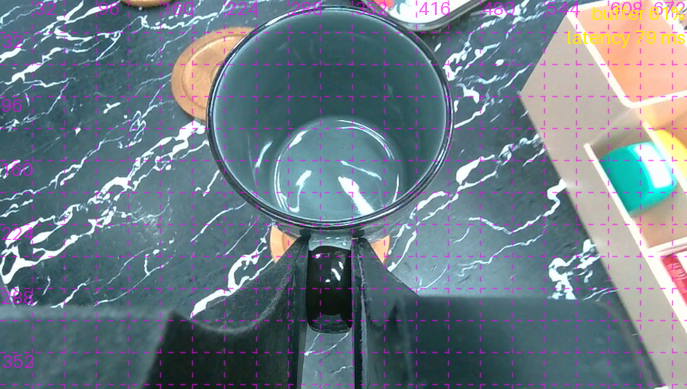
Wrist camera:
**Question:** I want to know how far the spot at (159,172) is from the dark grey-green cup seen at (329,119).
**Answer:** 20 centimetres.

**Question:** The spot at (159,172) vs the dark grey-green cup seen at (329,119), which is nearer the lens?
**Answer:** The dark grey-green cup seen at (329,119).

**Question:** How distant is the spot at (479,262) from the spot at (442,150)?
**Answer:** 17 centimetres.

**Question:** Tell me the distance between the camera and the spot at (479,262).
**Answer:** 27 centimetres.

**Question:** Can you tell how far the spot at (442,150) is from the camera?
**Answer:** 13 centimetres.

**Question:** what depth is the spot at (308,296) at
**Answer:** 12 centimetres.

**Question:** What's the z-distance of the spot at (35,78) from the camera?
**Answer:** 36 centimetres.

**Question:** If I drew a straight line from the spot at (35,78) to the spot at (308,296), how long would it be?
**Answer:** 40 centimetres.

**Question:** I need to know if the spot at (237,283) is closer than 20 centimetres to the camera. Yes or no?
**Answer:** No.

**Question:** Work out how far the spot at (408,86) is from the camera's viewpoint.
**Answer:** 15 centimetres.

